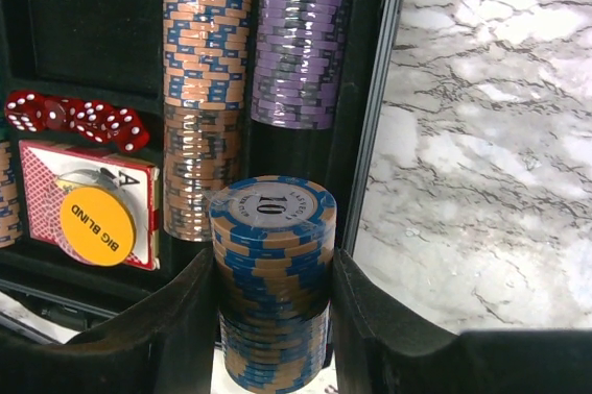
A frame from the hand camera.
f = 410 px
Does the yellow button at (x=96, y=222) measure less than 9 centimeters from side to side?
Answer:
Yes
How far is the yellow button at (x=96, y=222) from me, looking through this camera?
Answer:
22.8 centimeters
